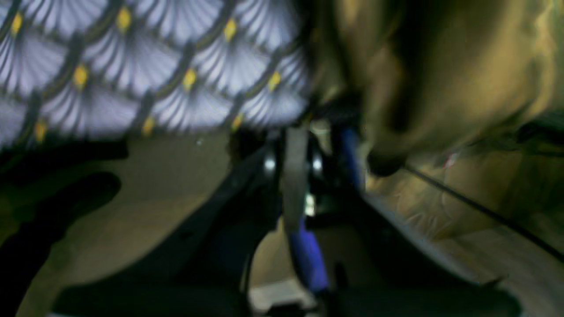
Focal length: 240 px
(1) Is the surface at (227, 92) less than 6.2 in from the camera? (yes/no)
Solution: yes
(2) Checking: how far is the surface at (61, 87) from my camera right now? Answer in inches.
Solution: 3.6 in
(3) The surface at (36, 128) — depth? Answer in inches.
Solution: 3.7 in
(4) The surface at (109, 48) — depth? Answer in inches.
Solution: 3.6 in
(5) I'd like the distance from the camera to the surface at (17, 28). Answer in inches.
Solution: 3.2 in
